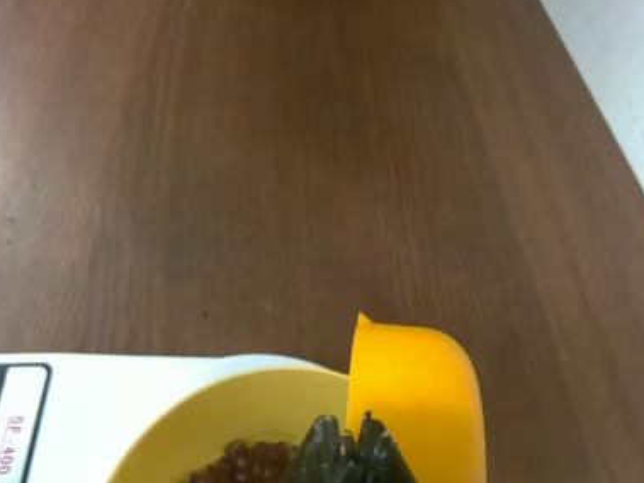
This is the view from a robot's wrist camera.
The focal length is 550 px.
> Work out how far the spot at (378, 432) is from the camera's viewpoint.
8.4 cm
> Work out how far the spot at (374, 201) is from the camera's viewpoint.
37.7 cm
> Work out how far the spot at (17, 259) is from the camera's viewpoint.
29.1 cm
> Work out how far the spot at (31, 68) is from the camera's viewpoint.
37.8 cm
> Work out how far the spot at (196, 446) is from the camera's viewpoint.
19.6 cm
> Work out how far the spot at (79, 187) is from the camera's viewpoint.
32.7 cm
